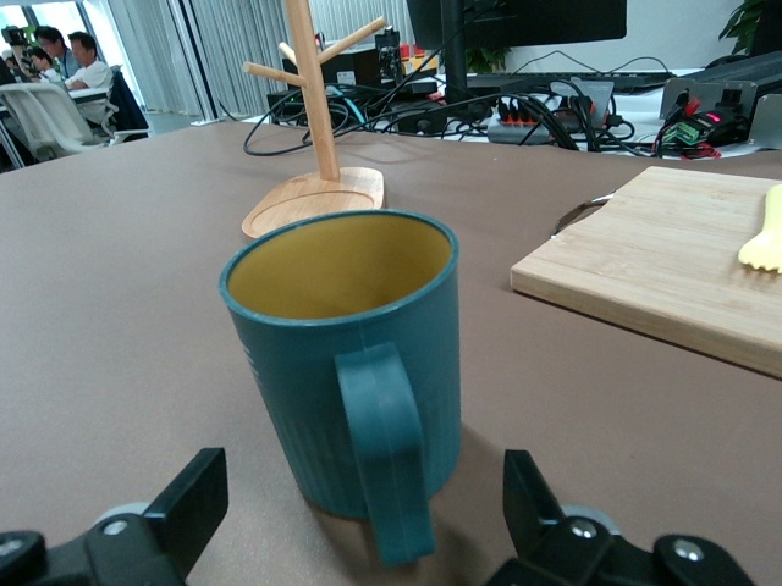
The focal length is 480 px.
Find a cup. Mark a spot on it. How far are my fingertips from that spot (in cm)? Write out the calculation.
Where the fingertips would meet: at (365, 477), depth ≈ 16.4 cm
Cup: at (343, 302), depth ≈ 21.3 cm
Ahead = object depth - fingertip depth = 21.3 - 16.4 = 4.9 cm
Right of the fingertips ≈ -1.3 cm
Down from the fingertips ≈ -6.0 cm
Straight-line distance = √(ahead² + right² + down²) = √(4.9² + (-1.3)² + (-6.0)²) = 7.9 cm
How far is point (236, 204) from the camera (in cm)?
54.8
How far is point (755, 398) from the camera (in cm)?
21.0
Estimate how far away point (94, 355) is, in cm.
30.6
